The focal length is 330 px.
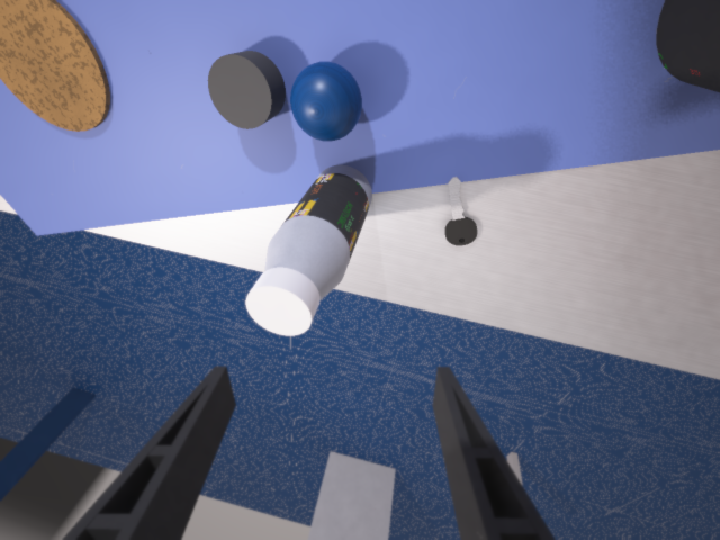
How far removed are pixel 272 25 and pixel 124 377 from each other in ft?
9.149

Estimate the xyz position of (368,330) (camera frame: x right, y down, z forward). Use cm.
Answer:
(3.9, 27.5, 151.3)

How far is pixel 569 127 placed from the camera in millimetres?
187

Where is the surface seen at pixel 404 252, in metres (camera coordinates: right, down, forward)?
(0.035, -0.014, 0.261)

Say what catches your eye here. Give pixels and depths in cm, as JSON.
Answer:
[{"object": "cylinder", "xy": [246, 88], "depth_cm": 18.7}, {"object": "ball", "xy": [326, 101], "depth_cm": 16.8}, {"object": "coaster", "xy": [52, 64], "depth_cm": 21.9}, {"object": "bottle", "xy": [311, 251], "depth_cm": 15.5}, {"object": "key", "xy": [459, 221], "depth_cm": 23.2}]

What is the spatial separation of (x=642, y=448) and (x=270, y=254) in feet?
7.421

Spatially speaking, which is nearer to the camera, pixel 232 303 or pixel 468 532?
pixel 468 532

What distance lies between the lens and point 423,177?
0.724 ft

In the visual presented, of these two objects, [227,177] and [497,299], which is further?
[497,299]

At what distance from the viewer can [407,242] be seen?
0.255m

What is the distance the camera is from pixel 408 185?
226 millimetres

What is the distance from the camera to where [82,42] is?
207 millimetres

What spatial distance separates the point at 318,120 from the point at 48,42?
0.192 meters

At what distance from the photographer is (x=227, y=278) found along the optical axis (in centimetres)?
148.6

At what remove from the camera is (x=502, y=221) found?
230mm

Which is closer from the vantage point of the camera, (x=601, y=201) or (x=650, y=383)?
(x=601, y=201)

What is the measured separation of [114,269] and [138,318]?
0.350 metres

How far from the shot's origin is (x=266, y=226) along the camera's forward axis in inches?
10.73
